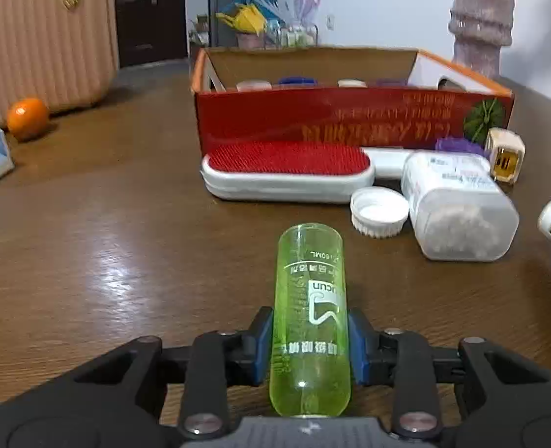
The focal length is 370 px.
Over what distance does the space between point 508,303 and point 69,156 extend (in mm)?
436

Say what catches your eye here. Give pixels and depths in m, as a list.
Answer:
- green tube (309,320): 0.130 m
- table (93,242): 0.245 m

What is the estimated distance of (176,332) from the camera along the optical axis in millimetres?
183

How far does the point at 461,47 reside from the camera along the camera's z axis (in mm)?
610

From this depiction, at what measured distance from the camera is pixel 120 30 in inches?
154.07

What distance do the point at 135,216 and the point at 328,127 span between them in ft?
0.586

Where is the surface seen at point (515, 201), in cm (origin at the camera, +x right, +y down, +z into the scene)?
(21.2, -2.1, 27.7)

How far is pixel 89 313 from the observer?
7.54 inches

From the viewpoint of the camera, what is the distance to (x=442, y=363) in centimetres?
8.6

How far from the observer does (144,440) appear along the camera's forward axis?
2.03 inches

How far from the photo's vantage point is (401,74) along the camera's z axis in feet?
1.686

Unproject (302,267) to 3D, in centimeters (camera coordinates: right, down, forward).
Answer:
(1.1, 1.8, 15.0)

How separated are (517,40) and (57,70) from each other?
38.50 inches

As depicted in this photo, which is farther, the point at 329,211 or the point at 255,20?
the point at 255,20

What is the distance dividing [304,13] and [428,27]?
1.340 m

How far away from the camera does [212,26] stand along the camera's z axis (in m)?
2.771

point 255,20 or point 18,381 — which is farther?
point 255,20
